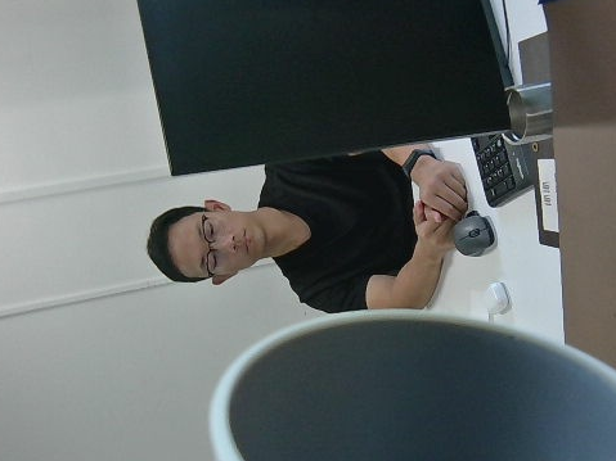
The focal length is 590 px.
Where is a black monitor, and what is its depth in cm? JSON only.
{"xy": [291, 54], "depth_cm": 51.7}
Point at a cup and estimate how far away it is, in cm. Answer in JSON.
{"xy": [385, 437], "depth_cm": 14.2}
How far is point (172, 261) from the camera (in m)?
1.32
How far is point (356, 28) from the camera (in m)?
0.54
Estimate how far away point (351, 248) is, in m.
1.40
